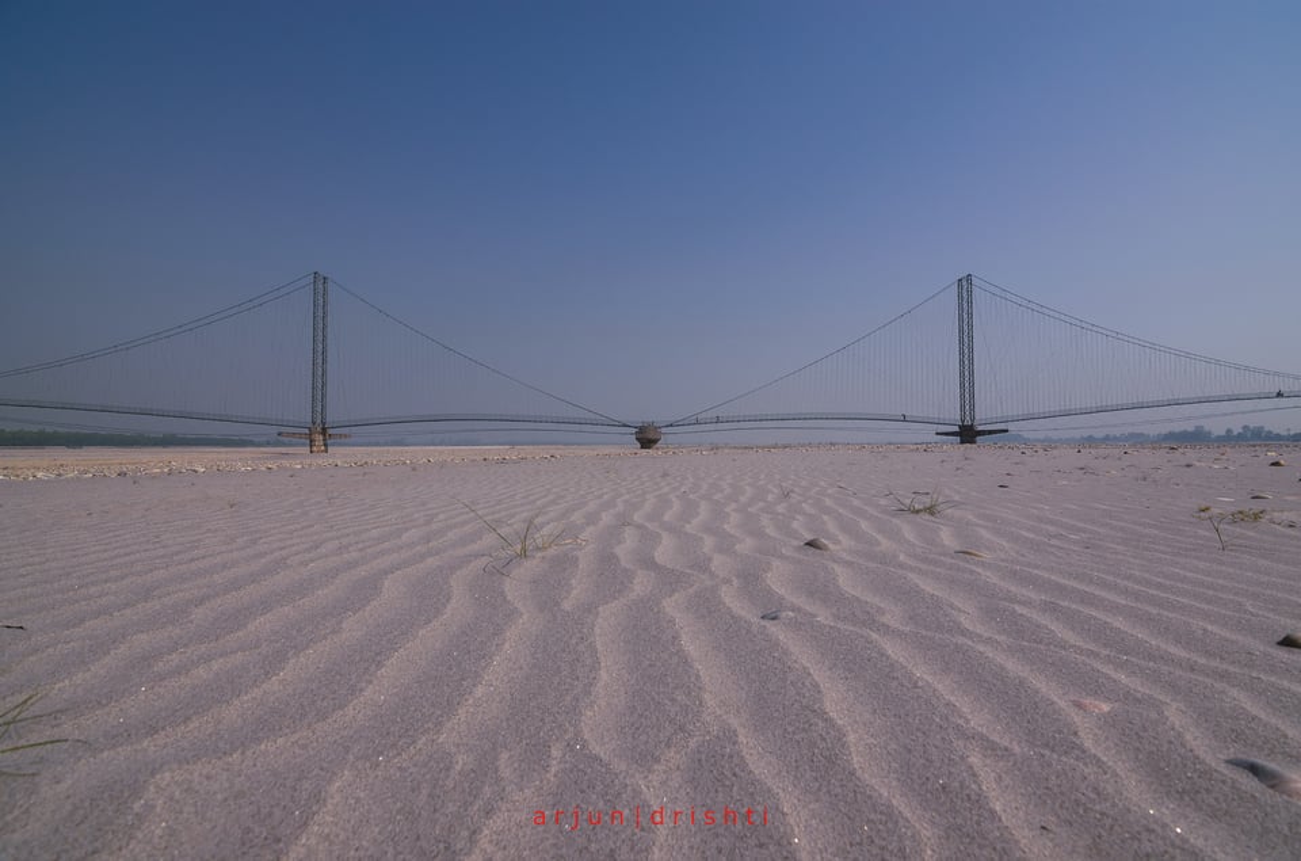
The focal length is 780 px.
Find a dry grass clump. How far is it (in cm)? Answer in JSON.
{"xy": [522, 536], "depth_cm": 163.8}
